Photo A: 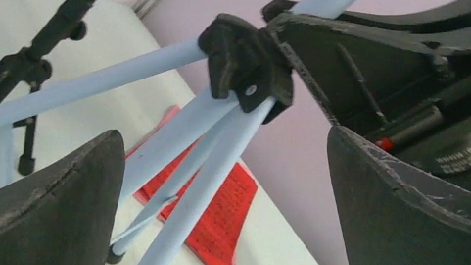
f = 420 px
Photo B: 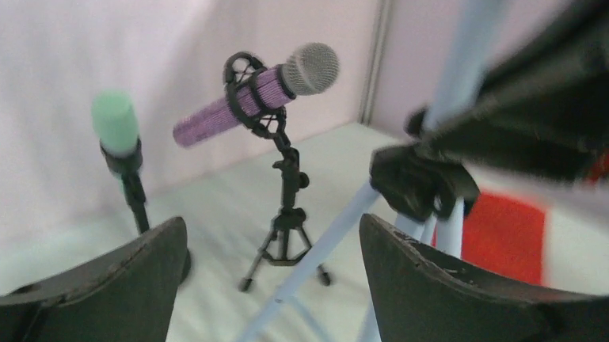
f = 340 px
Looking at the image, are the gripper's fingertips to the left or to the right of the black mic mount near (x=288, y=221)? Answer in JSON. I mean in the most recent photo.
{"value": "left"}
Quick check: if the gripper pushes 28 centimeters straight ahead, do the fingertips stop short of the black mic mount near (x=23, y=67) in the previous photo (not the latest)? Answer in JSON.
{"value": false}
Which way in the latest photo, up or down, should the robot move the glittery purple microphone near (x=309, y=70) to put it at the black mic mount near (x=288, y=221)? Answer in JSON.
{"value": "down"}
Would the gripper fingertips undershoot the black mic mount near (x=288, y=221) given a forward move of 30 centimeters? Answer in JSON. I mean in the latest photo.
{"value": false}
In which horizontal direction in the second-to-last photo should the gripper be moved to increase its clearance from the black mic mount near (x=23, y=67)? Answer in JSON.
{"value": "right"}
